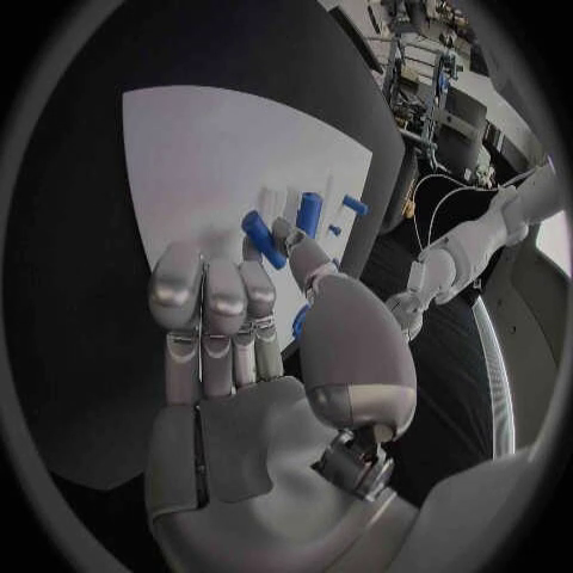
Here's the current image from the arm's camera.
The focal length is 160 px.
Query: between the spot at column 236, row 141 and the spot at column 324, row 223 which is further from camera
Result: the spot at column 324, row 223
Query: between the spot at column 146, row 209 and the spot at column 271, row 164 which is further from camera
Result: the spot at column 271, row 164
Query: between the spot at column 173, row 180 and the spot at column 305, row 137 which is further from camera
Result: the spot at column 305, row 137
Query: How distant is the spot at column 324, row 223 from the spot at column 305, row 137? In inches, please.
Result: approx. 4.6 inches
Query: Give me the range from the camera to the spot at column 301, row 140. In inches, please.
Result: approx. 5.6 inches
